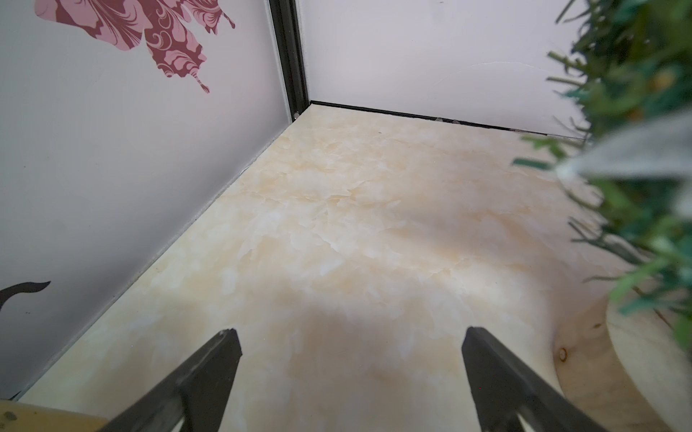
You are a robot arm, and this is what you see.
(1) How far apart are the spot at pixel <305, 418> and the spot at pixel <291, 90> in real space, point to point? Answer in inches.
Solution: Approx. 17.6 in.
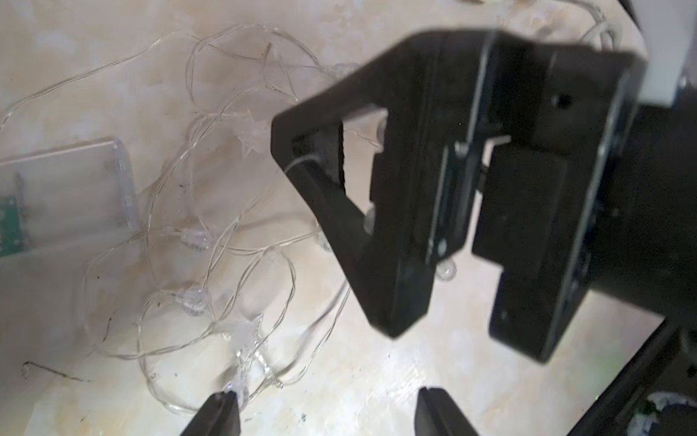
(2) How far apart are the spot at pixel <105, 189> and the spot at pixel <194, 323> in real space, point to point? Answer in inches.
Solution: Approx. 3.6 in.
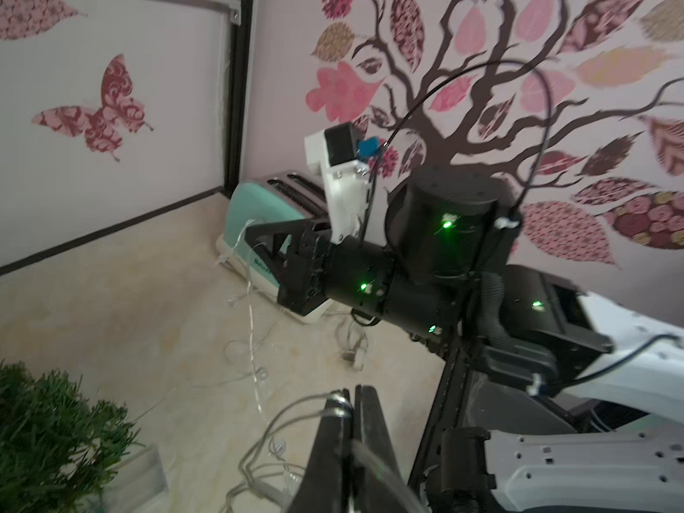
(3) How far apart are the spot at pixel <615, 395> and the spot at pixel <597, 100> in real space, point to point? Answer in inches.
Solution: Approx. 16.2 in.
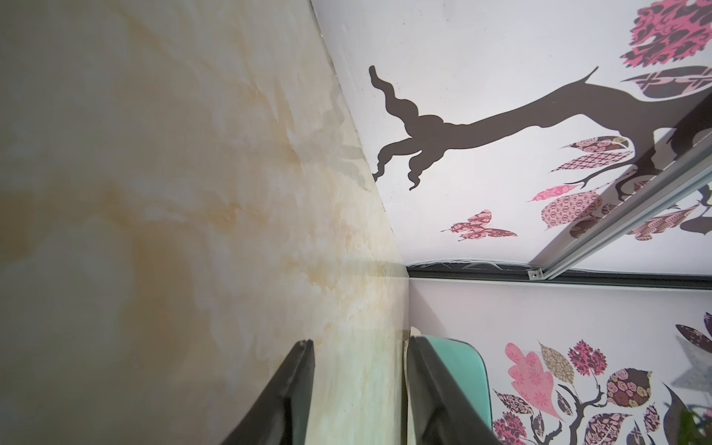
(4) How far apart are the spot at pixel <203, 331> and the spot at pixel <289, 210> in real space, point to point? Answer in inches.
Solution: Approx. 2.8 in.
